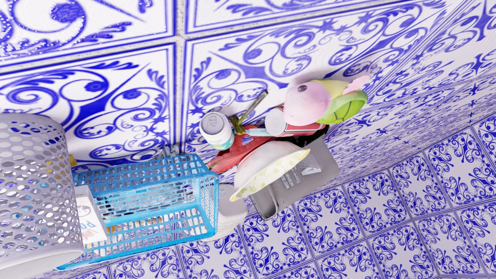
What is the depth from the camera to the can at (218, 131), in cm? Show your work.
Edge pixels: (217, 111), (217, 150)
Actual size parallel to the image plane ≈ 7.3 cm
Size in the image = 150 - 111 = 39 px
Focal length ≈ 360 px
Depth = focal length * actual size / size in the image = 360 * 7.3 / 39 = 67.4 cm
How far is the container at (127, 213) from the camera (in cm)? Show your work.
Edge pixels: (59, 266), (210, 236)
Actual size parallel to the image plane ≈ 32.4 cm
Size in the image = sqrt((210 - 59)^2 + (266 - 236)^2) = 154 px
Depth = focal length * actual size / size in the image = 360 * 32.4 / 154 = 75.7 cm
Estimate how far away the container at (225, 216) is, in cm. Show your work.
Edge pixels: (230, 184), (211, 241)
Actual size parallel to the image plane ≈ 21.6 cm
Size in the image = sqrt((230 - 211)^2 + (241 - 184)^2) = 60 px
Depth = focal length * actual size / size in the image = 360 * 21.6 / 60 = 129.6 cm
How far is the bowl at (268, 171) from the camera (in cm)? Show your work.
Edge pixels: (231, 201), (308, 148)
Actual size parallel to the image plane ≈ 21.3 cm
Size in the image = sqrt((308 - 231)^2 + (201 - 148)^2) = 93 px
Depth = focal length * actual size / size in the image = 360 * 21.3 / 93 = 82.5 cm
